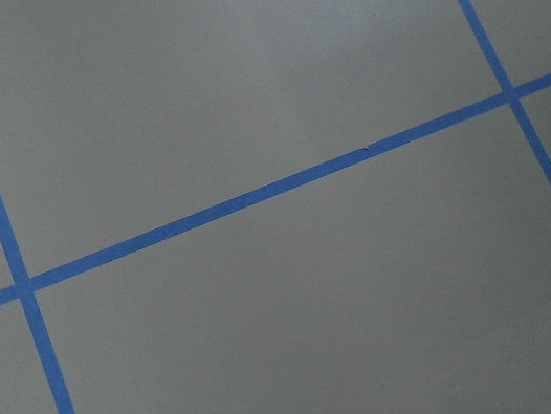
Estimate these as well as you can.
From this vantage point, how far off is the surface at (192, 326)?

Around 344 millimeters.

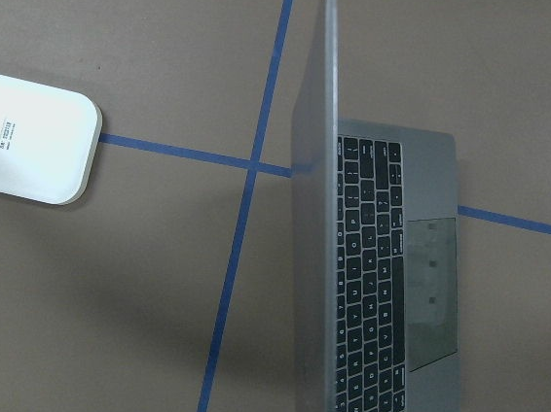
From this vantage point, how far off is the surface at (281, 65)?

Around 494 millimeters.

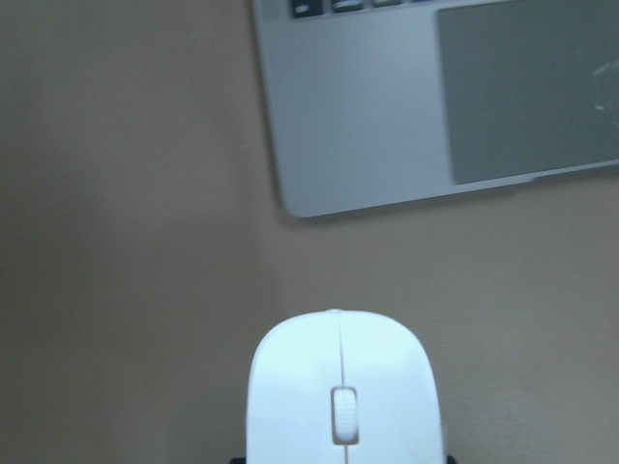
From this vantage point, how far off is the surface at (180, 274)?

Around 236 millimeters.

